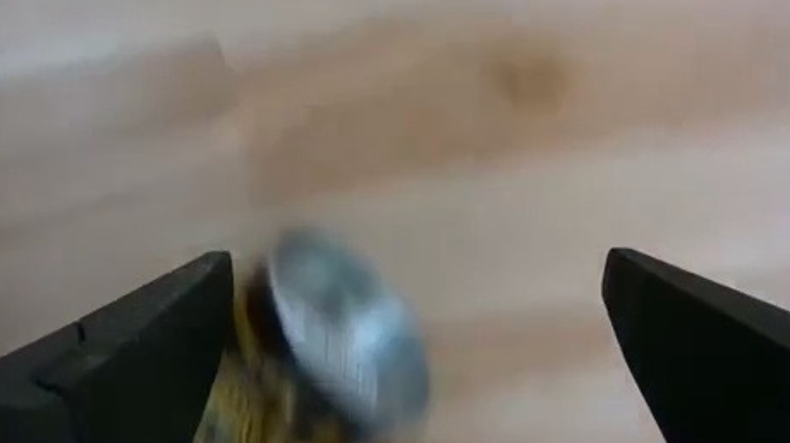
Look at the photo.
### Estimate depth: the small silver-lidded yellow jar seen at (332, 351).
About 5.3 inches

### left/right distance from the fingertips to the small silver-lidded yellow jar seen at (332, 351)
Left: 0.8 inches

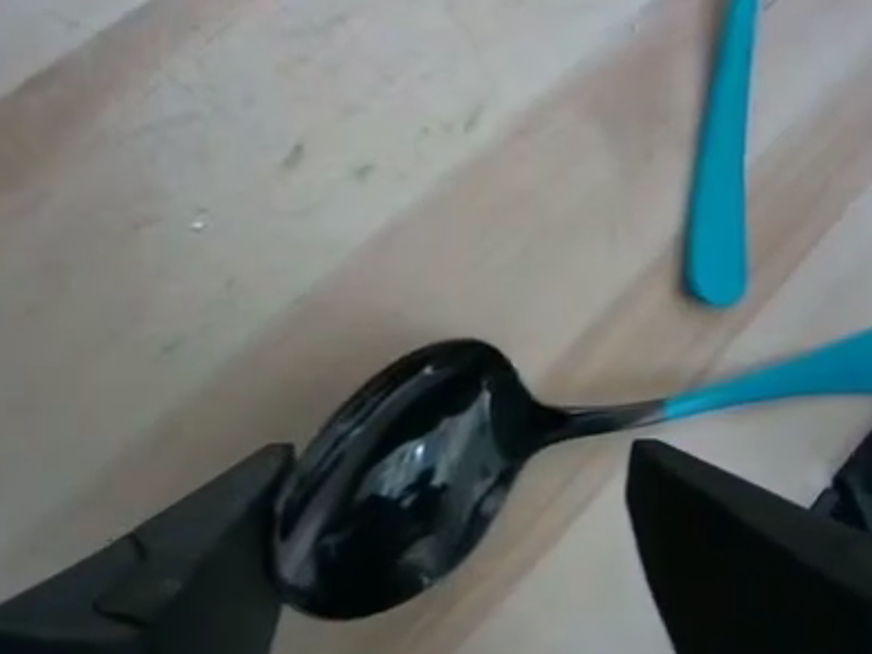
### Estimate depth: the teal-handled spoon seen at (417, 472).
About 4.1 inches

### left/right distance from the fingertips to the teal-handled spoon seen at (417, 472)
Left: 0.3 inches

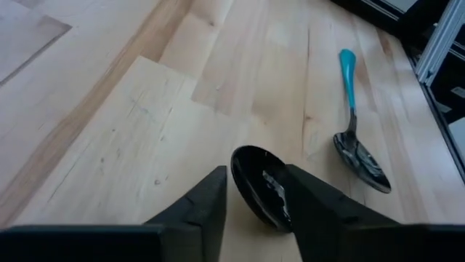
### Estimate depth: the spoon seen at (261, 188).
About 4.6 inches

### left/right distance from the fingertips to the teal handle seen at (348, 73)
Right: 4.4 inches

